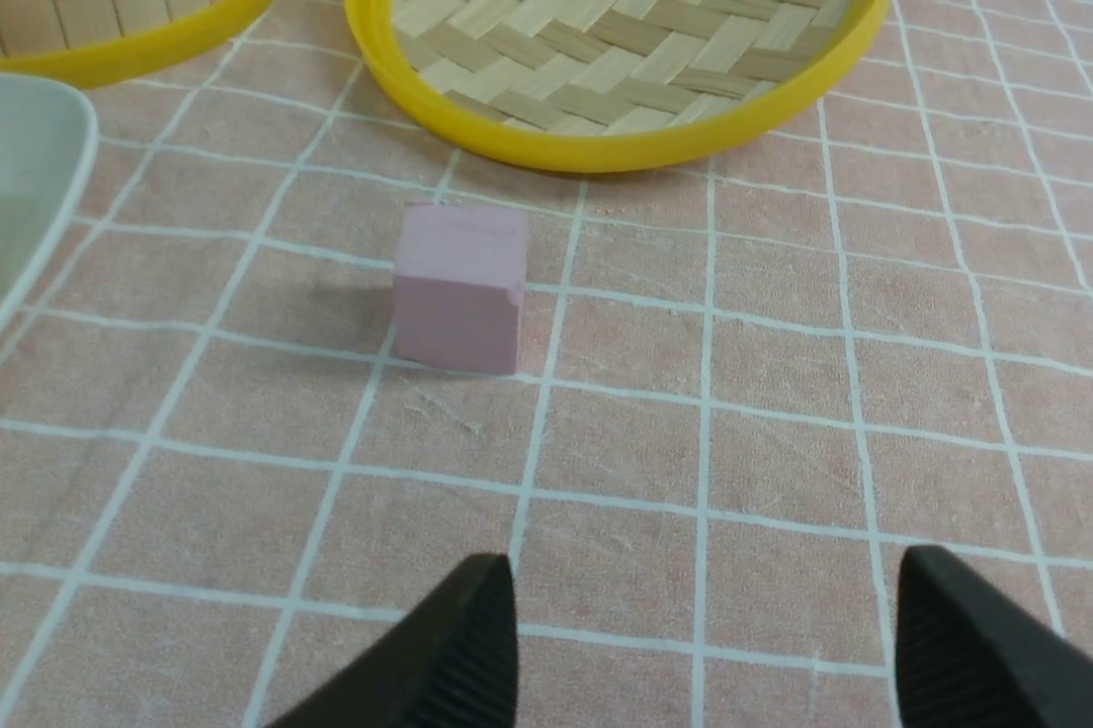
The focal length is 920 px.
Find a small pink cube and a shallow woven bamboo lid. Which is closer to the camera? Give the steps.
Small pink cube: pixel (460, 249), depth ~ 25.5 cm
Shallow woven bamboo lid: pixel (564, 67), depth ~ 37.3 cm
Compare the depths: 25.5 < 37.3
Answer: small pink cube
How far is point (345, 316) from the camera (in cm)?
27.9
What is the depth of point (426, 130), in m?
0.35
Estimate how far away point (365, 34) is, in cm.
36.3
